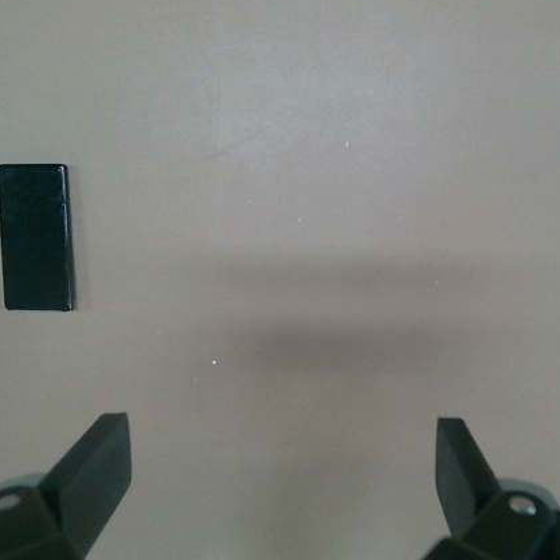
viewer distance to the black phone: 54.4 cm
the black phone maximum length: 15.6 cm
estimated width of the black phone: 7.6 cm
